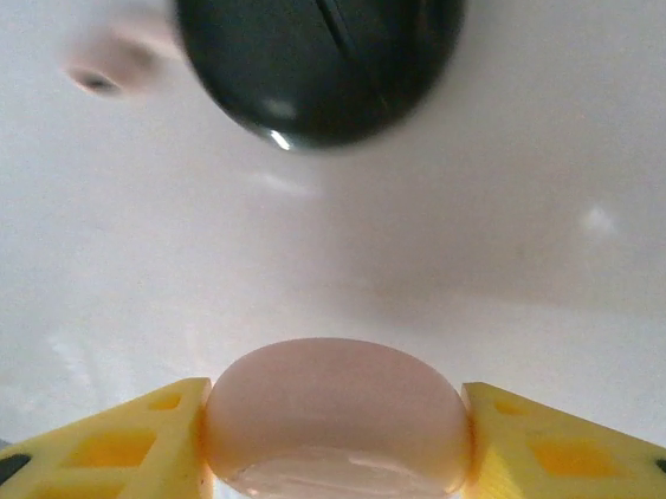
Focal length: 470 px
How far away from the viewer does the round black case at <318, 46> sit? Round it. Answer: approximately 7 cm
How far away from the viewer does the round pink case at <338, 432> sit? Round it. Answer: approximately 7 cm
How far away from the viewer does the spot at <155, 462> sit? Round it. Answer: approximately 6 cm
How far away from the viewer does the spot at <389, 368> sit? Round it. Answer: approximately 7 cm
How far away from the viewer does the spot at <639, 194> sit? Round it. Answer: approximately 9 cm
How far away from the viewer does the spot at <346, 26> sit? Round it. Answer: approximately 7 cm
